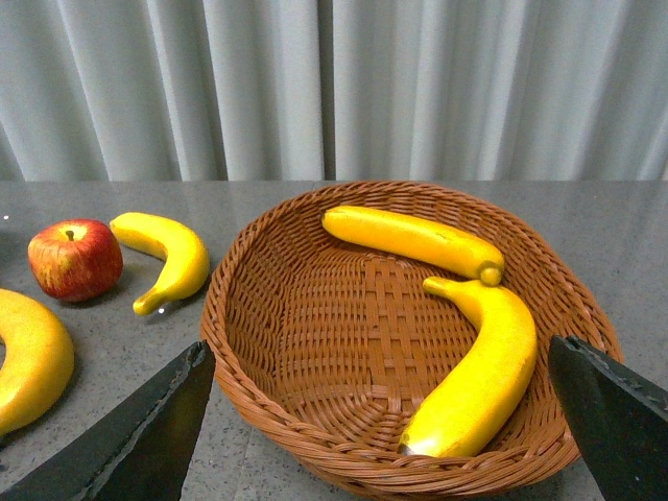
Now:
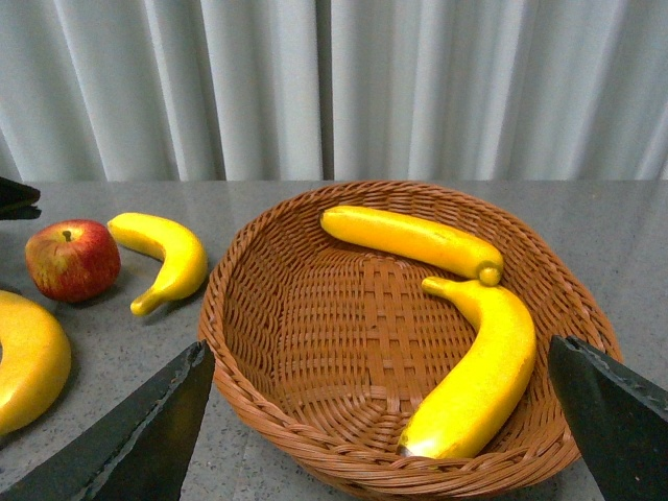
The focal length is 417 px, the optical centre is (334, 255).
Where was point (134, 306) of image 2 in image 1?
[136, 305]
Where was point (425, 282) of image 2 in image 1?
[426, 282]
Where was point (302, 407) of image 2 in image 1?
[303, 406]
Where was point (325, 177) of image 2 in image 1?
[326, 178]
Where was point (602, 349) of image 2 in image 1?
[603, 349]
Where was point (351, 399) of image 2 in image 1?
[352, 398]
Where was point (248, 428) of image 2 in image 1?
[250, 427]
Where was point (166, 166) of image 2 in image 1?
[168, 166]
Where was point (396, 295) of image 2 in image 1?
[397, 295]
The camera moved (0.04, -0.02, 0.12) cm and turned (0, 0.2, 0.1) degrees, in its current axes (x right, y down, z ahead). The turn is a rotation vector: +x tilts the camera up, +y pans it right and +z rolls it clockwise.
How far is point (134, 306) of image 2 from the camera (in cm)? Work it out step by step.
In image 1: (136, 305)
Lens distortion: small
Corrected for the turn = (136, 305) rotated by (0, -0.2, -0.1) degrees = (134, 305)
Disparity in y = 305 − 306 = -1 px, too small to triangulate
Depth by eye ≈ 34.4 cm
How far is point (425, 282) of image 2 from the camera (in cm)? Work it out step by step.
In image 1: (426, 282)
Lens distortion: small
Corrected for the turn = (426, 282) rotated by (0, -0.2, -0.1) degrees = (425, 282)
Disparity in x = 425 − 425 = 0 px, too small to triangulate
Depth by eye ≈ 36.1 cm
